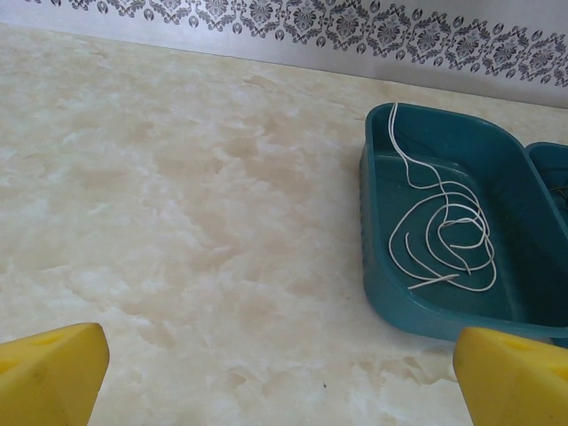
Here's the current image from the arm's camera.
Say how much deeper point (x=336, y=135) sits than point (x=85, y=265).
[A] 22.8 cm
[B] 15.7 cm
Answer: B
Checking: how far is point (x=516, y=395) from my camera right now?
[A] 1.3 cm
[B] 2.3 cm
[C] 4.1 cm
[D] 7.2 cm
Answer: D
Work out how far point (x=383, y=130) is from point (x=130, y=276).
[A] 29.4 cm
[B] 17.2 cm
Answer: A
